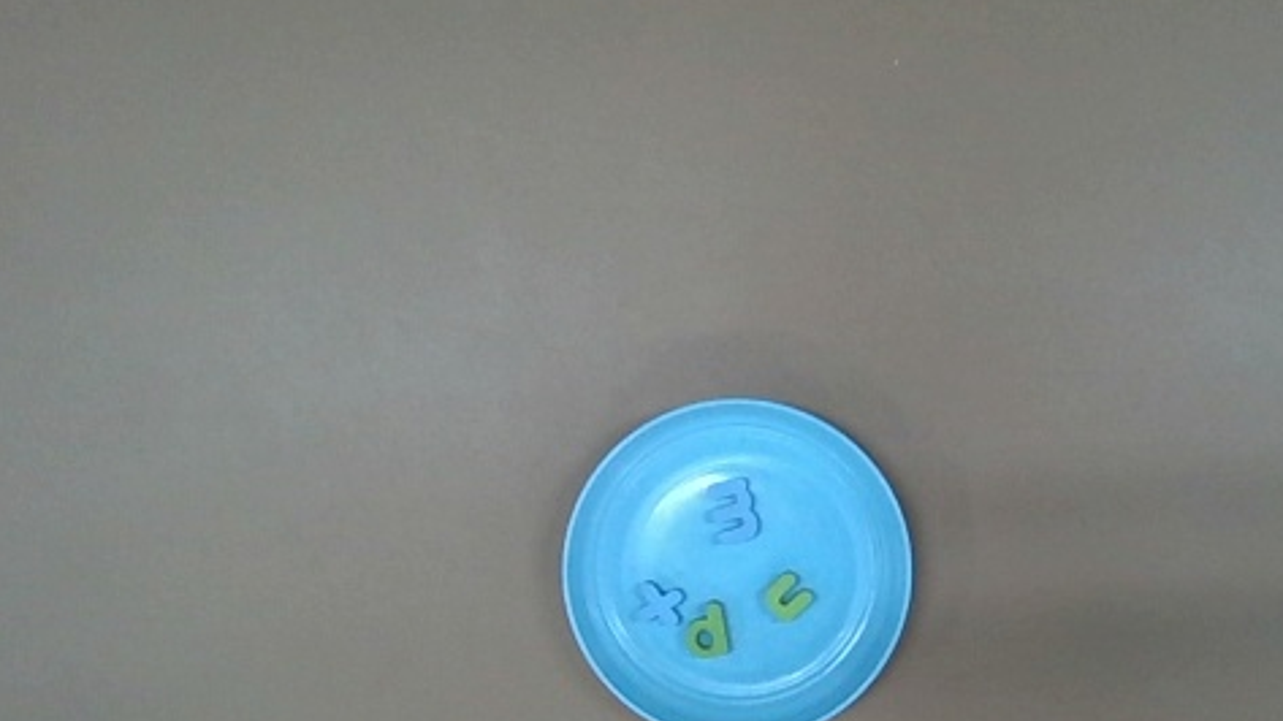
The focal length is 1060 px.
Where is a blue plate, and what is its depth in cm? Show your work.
Position in the image: (736, 540)
Endpoints: (565, 571), (912, 571)
Size in the image = 912 − 565 = 347 px
Actual size ≈ 20.0 cm
Distance from the camera = focal length × actual size / size in the image = 1060 × 20.0 / 347 = 61.1 cm
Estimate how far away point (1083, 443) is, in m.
0.623
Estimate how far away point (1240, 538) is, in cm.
62.9
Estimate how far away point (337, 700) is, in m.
0.635
